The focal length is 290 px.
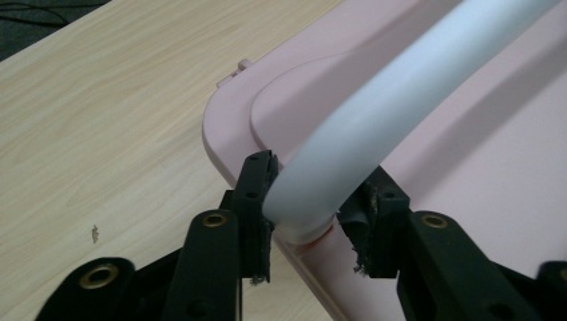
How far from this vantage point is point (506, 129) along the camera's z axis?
12.0cm

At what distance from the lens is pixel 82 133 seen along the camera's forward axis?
28.7 cm

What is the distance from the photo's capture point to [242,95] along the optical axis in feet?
0.466

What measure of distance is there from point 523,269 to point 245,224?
99 mm

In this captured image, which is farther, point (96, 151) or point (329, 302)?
point (96, 151)

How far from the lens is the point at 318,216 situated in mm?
74

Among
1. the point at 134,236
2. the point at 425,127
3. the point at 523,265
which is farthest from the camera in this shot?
the point at 134,236

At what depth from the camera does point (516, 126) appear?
12.1 centimetres

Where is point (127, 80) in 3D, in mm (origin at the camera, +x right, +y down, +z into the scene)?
(-162, -83, 302)

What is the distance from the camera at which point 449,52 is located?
65 millimetres

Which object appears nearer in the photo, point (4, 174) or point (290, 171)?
point (290, 171)

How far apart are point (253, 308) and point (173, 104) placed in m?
0.207

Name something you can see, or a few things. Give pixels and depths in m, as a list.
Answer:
- handle (373, 121): 0.066 m
- lid (468, 174): 0.114 m

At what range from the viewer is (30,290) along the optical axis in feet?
0.823

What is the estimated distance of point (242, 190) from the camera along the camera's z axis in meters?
0.079

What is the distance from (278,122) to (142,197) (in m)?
0.199

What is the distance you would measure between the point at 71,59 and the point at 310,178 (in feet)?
1.158

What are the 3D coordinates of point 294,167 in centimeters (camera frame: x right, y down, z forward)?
(0.3, 0.2, 7.0)
